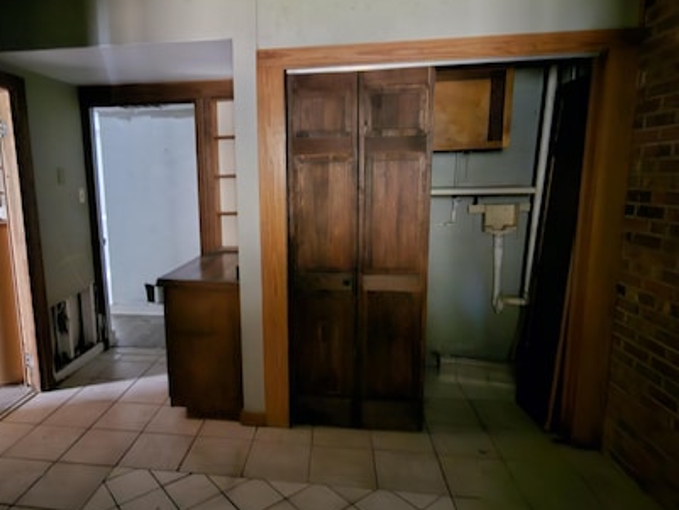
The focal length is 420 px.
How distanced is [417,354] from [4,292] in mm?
2657

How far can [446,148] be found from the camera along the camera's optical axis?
2.82m

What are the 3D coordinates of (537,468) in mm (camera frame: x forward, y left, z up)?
(2254, -915, -1024)

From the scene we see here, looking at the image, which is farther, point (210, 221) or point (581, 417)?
point (210, 221)

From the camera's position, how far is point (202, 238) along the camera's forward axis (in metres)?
3.30

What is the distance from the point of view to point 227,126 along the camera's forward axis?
126 inches

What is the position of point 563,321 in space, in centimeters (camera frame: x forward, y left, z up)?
(246, -113, -34)

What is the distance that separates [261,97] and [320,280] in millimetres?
1009

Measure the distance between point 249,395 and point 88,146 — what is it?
7.60 ft

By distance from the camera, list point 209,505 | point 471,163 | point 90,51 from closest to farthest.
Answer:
point 209,505 < point 90,51 < point 471,163

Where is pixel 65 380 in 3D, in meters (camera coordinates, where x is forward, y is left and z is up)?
(2.79, 1.99, -0.91)

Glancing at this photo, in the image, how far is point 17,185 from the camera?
7.81 feet

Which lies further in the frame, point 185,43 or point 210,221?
point 210,221

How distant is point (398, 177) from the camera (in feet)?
7.29

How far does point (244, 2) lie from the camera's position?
207 centimetres

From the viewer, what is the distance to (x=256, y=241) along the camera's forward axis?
2231mm

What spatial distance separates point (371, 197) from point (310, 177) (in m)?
0.33

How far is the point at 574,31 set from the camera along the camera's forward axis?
2137 mm

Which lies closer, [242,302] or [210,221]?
[242,302]

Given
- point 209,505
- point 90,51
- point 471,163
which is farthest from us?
point 471,163

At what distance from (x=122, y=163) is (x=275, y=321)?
9.36 feet

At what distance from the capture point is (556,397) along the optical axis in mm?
2527

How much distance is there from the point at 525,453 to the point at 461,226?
1.36 meters
